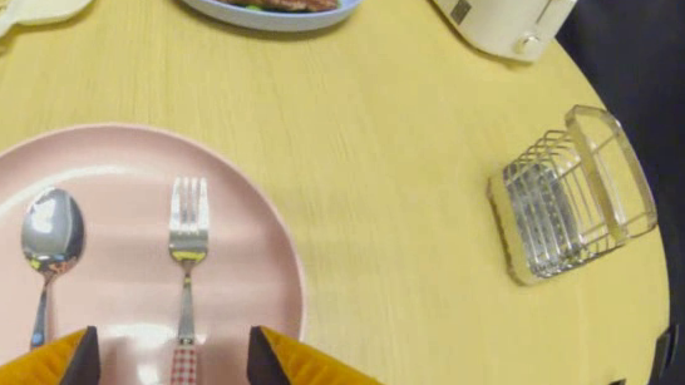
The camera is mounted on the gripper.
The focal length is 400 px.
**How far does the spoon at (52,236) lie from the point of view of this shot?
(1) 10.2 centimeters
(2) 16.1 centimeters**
(2)

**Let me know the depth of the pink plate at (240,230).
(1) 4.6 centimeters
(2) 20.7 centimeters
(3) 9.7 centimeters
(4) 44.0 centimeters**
(2)

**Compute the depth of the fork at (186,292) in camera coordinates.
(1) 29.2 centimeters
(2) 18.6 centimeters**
(2)

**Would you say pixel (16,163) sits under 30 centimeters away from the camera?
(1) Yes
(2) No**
(1)

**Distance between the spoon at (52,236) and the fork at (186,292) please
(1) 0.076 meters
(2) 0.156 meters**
(1)

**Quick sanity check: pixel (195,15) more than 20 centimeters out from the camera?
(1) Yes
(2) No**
(1)

